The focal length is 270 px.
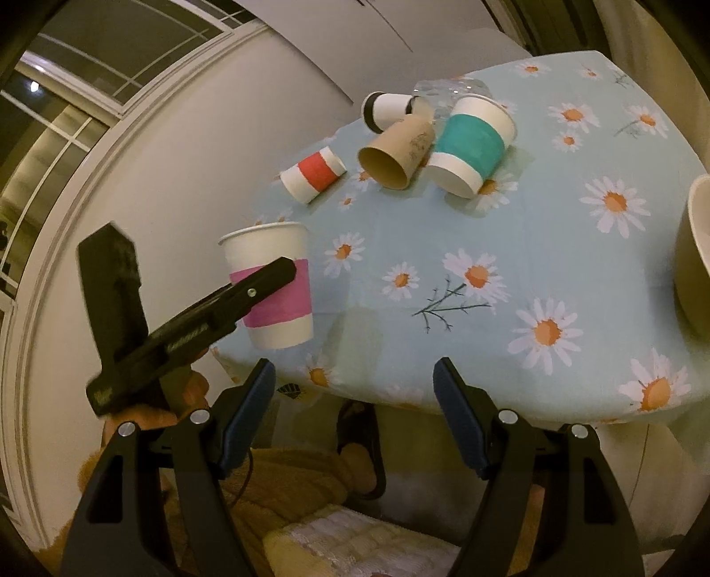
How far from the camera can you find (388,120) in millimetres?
327

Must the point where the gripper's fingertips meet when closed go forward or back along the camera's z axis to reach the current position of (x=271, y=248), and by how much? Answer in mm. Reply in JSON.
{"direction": "forward", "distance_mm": 54}

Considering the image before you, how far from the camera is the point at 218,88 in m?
0.771

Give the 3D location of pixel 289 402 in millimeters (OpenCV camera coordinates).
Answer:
(-221, 375, 891)

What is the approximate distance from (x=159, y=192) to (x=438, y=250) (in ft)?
2.779

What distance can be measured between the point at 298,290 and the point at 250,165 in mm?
939

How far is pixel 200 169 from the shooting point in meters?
0.761

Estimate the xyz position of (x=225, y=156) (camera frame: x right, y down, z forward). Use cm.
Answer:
(-46.5, -50.8, 83.0)

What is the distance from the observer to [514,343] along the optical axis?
0.166 m

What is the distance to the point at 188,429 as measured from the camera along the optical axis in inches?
2.61

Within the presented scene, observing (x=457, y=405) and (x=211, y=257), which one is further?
(x=211, y=257)

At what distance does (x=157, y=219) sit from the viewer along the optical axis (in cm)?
65.6

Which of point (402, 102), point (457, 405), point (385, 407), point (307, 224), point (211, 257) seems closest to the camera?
point (457, 405)

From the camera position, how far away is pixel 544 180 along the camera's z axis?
18.9 cm

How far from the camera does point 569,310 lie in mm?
145

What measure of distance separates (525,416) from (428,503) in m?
0.517

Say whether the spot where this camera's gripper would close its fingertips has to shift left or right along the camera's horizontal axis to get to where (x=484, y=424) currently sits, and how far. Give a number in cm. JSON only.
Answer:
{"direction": "right", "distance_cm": 4.1}

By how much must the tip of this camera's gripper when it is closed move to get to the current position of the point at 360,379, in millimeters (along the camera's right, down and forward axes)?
(7, 41, 112)

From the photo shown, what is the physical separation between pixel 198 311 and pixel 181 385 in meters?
0.075

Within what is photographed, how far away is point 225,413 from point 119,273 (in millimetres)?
129

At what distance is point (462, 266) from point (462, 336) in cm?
6.2

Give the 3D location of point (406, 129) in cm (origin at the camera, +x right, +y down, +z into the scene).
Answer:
(6.4, -19.3, 27.2)

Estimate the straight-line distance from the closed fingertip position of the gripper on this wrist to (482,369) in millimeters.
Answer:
105

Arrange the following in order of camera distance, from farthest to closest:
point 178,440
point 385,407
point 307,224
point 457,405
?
1. point 385,407
2. point 307,224
3. point 457,405
4. point 178,440

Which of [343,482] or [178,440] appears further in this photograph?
[343,482]

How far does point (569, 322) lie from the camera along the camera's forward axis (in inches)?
5.62

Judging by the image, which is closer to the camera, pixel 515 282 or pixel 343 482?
pixel 515 282
